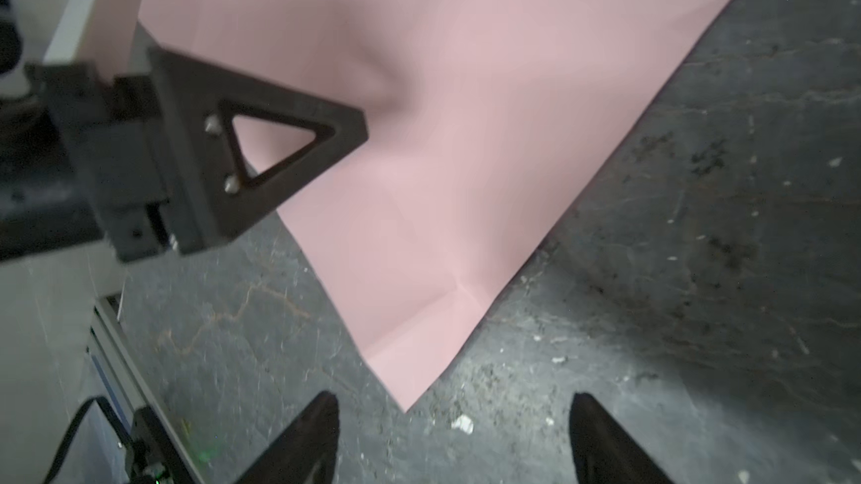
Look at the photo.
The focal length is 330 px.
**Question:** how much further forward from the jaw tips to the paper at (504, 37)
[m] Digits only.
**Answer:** 0.124

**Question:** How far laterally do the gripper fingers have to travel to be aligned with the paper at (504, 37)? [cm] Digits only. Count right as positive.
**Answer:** 2.6

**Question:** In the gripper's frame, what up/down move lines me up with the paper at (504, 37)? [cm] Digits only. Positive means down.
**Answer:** -8.7

